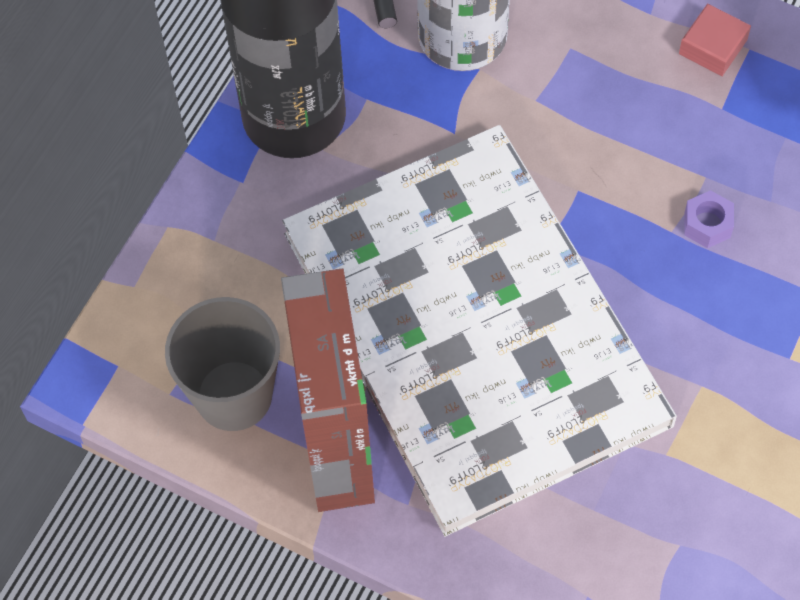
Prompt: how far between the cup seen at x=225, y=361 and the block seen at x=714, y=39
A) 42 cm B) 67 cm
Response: A) 42 cm

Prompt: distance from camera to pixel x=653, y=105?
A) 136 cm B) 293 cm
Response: A) 136 cm

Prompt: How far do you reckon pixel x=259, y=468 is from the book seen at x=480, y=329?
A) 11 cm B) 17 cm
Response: B) 17 cm

